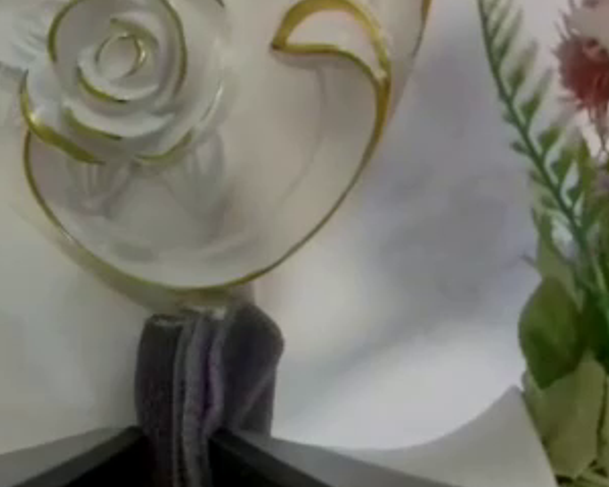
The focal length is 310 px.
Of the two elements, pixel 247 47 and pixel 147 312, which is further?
pixel 147 312

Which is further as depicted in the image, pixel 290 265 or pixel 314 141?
pixel 290 265

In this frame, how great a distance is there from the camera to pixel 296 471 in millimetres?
69

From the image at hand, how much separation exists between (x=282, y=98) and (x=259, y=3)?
2.9cm

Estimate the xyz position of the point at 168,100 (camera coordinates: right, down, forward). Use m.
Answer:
(-0.036, -0.042, 0.078)

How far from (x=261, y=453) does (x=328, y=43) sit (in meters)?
0.119

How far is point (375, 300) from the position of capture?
5.47 inches

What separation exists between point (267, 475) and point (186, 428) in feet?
0.115

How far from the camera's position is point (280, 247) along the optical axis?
4.50 inches

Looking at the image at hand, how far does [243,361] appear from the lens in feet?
0.356

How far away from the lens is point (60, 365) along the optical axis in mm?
96

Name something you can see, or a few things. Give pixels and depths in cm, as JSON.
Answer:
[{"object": "carved rose", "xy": [121, 58], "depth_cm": 6.8}, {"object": "folded dark cloth", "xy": [206, 361], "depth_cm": 9.8}]

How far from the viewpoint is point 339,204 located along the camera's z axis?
0.108 m

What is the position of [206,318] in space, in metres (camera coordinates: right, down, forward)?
(-0.034, 0.028, 0.107)

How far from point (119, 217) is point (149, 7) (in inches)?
2.94

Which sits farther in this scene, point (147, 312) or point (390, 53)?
point (147, 312)

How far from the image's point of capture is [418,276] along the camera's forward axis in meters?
0.133

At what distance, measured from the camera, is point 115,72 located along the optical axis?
0.068 meters
